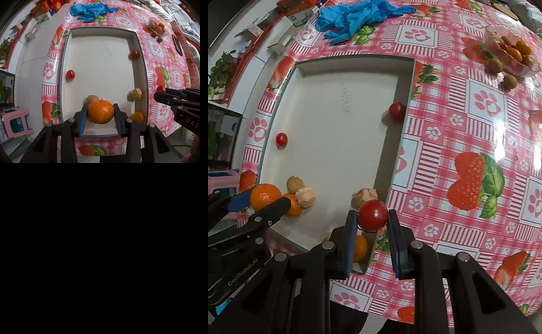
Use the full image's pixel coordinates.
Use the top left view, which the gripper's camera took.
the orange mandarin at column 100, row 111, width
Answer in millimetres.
Around 38mm.
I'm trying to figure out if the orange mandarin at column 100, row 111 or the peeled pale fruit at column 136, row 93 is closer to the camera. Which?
The orange mandarin.
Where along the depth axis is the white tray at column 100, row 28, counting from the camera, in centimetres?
Around 19.1cm.
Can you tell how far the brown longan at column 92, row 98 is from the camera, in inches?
Around 6.7in.
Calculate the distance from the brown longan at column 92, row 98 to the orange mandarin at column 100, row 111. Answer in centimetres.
Around 7.6cm.
